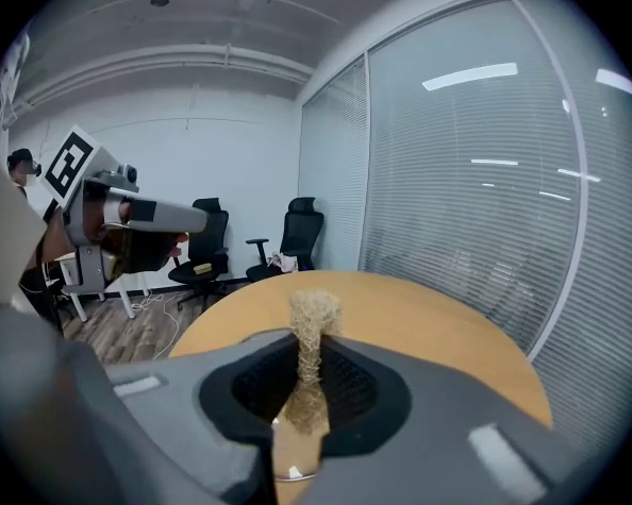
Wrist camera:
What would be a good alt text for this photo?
A wide-angle view from a gripper over a round-edged wooden table in an office, with black chairs and a glass partition behind.

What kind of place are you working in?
An office-like room

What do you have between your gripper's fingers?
There is a tan, fibrous, straw-like object between the fingers.

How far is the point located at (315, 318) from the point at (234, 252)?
Roughly 6.8ft.

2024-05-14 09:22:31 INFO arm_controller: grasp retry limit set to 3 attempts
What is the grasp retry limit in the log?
3 attempts

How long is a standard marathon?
A standard marathon is about 42.2 kilometres long.

